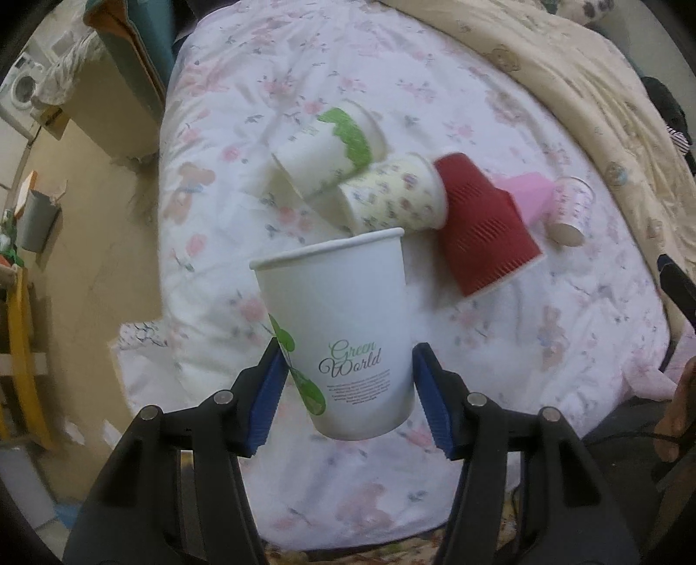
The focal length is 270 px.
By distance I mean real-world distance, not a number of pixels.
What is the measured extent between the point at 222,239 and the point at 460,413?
20.9 cm

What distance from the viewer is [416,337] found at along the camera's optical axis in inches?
8.88

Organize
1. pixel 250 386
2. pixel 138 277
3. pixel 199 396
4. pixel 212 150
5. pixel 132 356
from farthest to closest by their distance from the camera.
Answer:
1. pixel 138 277
2. pixel 132 356
3. pixel 212 150
4. pixel 199 396
5. pixel 250 386

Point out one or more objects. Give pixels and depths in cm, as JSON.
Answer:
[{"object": "floral cup", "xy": [391, 195], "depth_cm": 18.6}, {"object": "floral bed sheet", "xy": [500, 347], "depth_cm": 23.5}, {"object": "green-rimmed cup", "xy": [330, 147], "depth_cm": 19.0}]

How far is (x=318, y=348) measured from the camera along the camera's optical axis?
0.283ft

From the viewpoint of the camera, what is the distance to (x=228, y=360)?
19.1cm

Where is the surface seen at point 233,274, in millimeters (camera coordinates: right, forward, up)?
(-95, 205, 4)

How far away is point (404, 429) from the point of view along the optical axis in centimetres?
20.4

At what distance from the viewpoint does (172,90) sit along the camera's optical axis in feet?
0.774

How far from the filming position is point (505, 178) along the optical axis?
0.905ft

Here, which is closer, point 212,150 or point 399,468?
point 399,468

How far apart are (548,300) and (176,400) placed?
71.3 cm

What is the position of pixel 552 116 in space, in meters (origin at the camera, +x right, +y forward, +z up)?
(0.356, 0.302, 0.286)

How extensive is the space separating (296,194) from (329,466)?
0.791 ft

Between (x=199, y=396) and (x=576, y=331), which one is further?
(x=576, y=331)

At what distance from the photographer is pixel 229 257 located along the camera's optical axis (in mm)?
206

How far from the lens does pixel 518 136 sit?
29.6 cm

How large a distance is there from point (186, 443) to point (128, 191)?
1019mm
